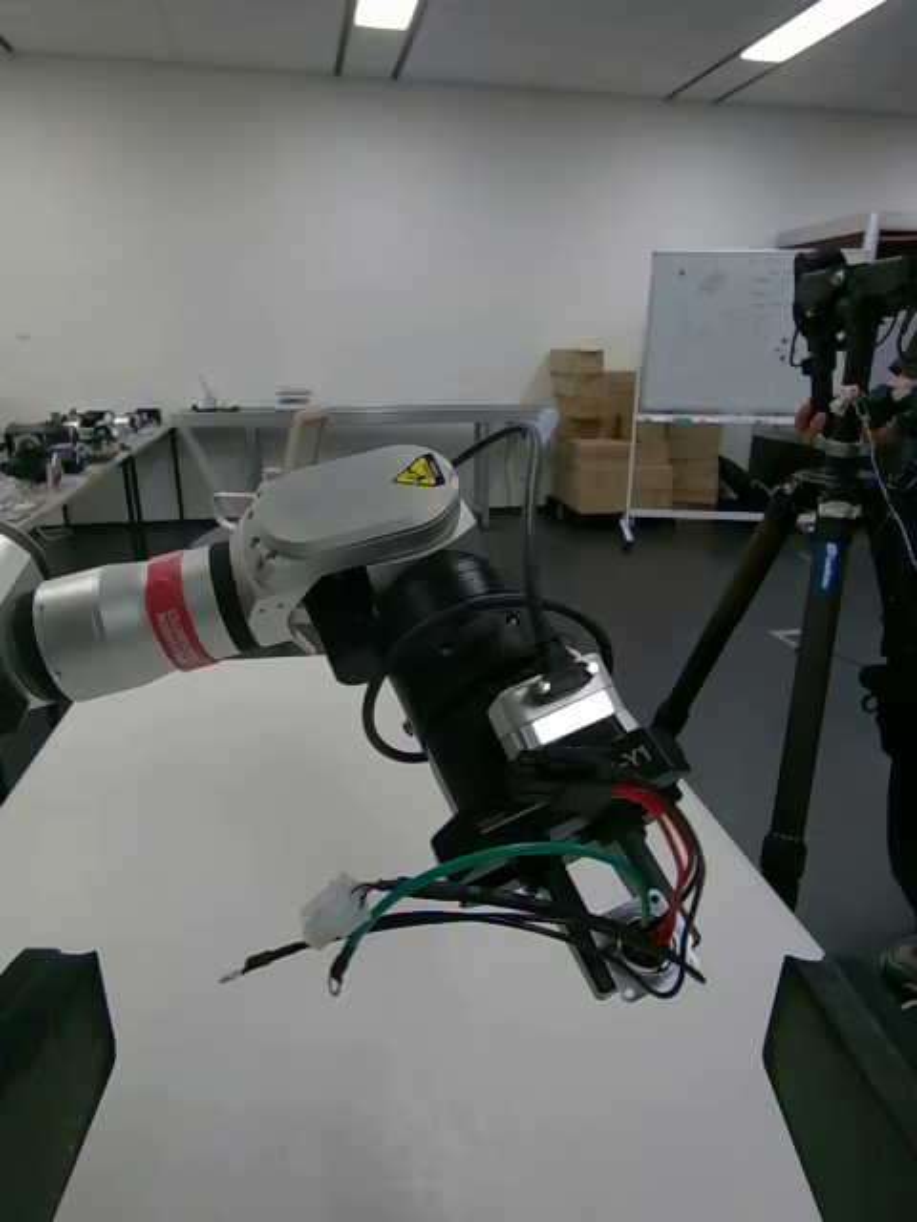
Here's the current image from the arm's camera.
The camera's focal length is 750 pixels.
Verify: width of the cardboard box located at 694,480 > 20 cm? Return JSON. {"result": true}
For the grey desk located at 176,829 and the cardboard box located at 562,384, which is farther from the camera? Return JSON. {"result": "cardboard box"}
